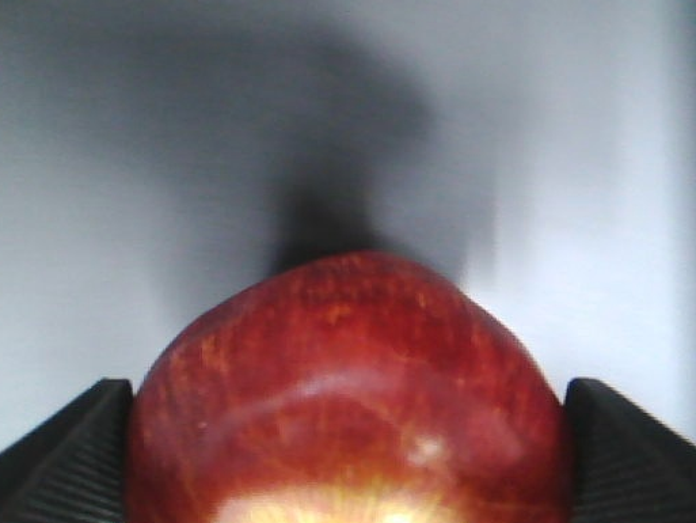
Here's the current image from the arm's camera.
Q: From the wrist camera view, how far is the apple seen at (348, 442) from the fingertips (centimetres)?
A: 2.8
